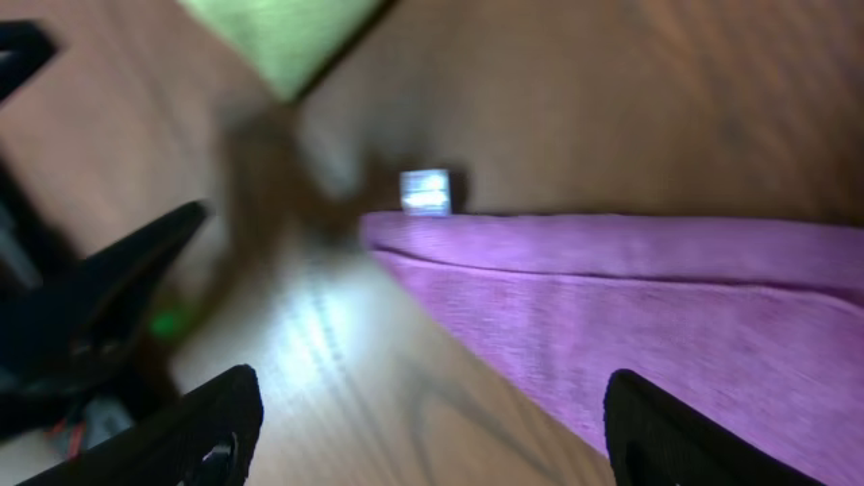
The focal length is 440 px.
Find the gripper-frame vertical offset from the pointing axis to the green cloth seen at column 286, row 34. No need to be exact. up 7 cm
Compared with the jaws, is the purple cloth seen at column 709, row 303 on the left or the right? right
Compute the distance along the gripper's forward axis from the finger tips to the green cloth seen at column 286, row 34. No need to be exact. around 18 cm
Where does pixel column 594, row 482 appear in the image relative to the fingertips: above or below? below
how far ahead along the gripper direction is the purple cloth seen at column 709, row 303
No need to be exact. around 13 cm
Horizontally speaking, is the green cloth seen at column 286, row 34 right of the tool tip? no
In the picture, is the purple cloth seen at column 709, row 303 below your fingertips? no
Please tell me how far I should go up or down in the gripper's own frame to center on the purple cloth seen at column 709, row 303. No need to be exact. down 5 cm
